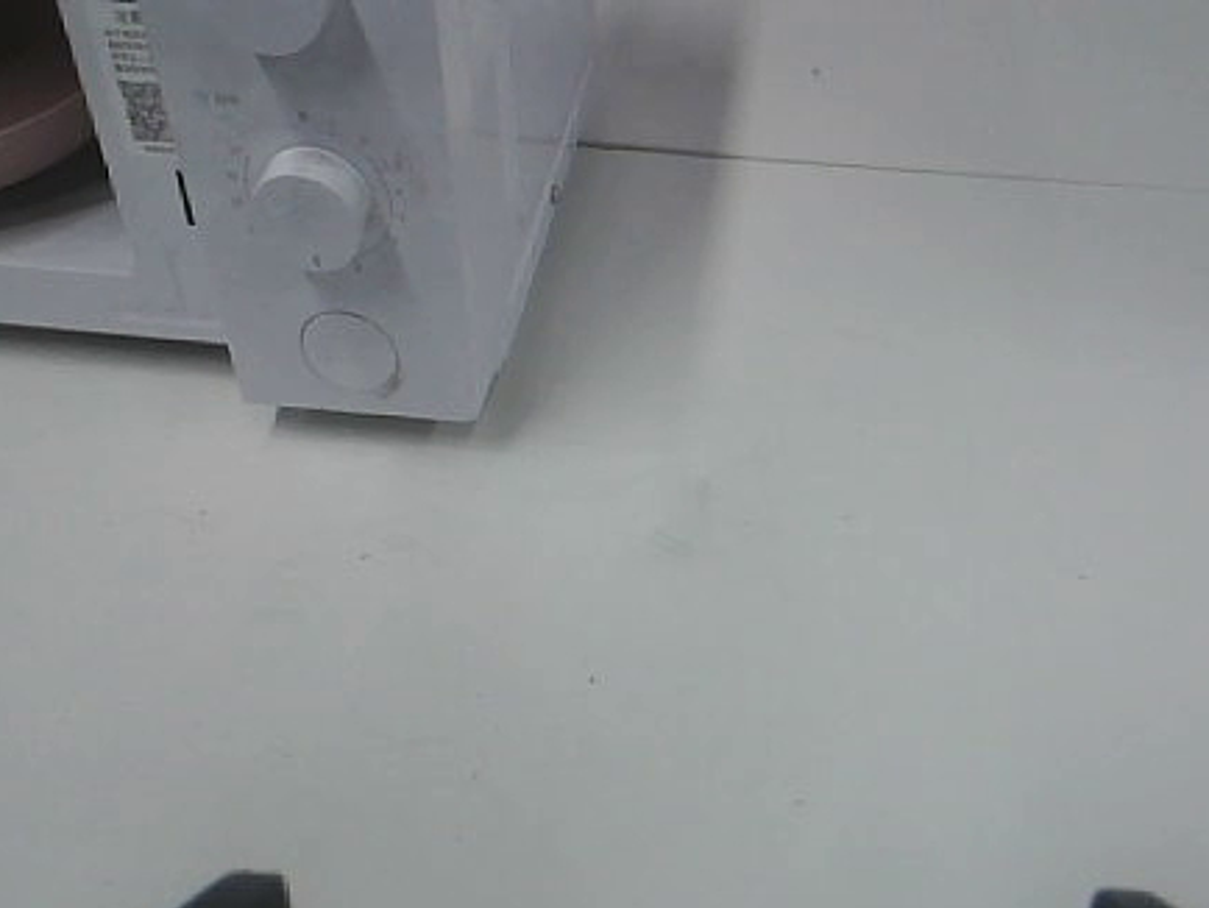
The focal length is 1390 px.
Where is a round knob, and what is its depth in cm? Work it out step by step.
Location: (313, 196)
Edges: (281, 250), (347, 164)
Size in the image = sqrt((347 - 281)^2 + (250 - 164)^2) = 108 px
Physical size: about 3.7 cm
Distance = focal length * physical size / size in the image = 1390 * 3.7 / 108 = 47.6 cm
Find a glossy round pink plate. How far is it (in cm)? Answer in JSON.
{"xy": [9, 112], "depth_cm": 55.7}
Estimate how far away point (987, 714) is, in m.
0.451
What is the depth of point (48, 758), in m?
0.435
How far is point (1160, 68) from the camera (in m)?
0.751
